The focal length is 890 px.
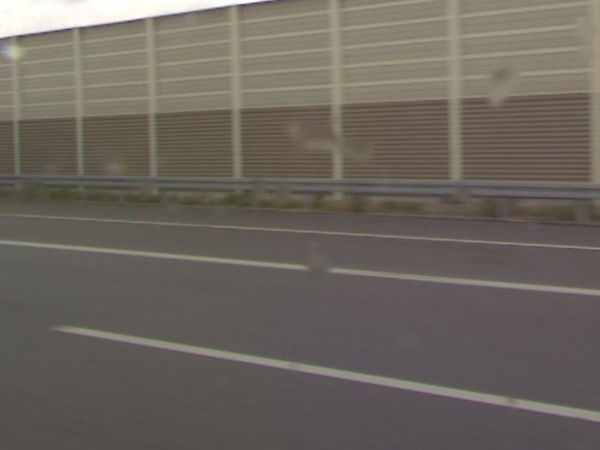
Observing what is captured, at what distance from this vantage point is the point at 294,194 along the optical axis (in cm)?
2644

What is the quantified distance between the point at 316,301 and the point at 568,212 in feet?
33.5

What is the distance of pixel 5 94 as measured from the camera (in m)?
37.1

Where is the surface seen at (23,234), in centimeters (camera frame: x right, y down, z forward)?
(-479, 10, 1758)

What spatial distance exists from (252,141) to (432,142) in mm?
6700

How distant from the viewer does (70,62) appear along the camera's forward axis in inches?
1336

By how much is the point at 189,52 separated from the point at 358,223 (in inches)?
513

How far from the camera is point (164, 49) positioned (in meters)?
30.2

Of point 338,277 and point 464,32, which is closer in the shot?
point 338,277

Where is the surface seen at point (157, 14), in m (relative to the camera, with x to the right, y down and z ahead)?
(-4.48, -6.57, 30.12)

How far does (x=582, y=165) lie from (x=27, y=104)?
23.3 metres

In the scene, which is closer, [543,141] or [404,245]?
[404,245]

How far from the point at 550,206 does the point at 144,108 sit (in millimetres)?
16274

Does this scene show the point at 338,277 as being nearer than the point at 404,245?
Yes

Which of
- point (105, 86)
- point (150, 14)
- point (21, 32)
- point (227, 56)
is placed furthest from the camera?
point (21, 32)

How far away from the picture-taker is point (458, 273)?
10597 mm

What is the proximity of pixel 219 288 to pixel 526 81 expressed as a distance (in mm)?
12803

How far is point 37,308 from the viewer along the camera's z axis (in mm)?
9513

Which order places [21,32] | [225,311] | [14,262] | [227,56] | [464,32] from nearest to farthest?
[225,311] < [14,262] < [464,32] < [227,56] < [21,32]

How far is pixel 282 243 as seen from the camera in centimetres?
1462

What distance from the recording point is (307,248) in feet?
45.6

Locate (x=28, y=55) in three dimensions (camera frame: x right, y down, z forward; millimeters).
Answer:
(-9809, -6136, 35789)

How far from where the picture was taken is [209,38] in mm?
28637
